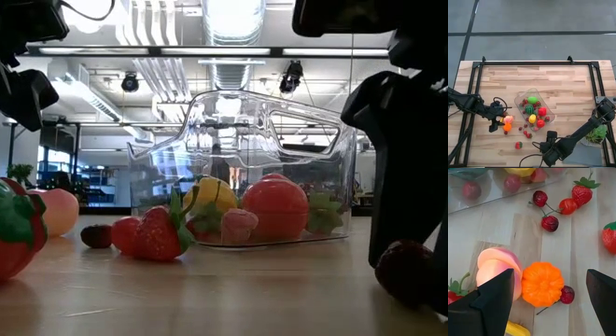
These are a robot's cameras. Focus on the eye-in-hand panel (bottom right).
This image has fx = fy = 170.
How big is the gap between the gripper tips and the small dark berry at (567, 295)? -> Approximately 10.2 cm
